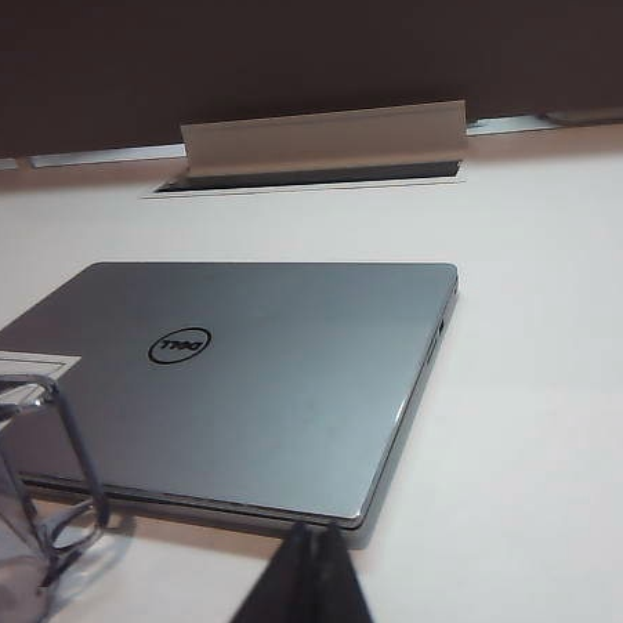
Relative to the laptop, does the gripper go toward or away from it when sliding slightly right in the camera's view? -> Away from.
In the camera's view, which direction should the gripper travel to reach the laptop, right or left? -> Left.
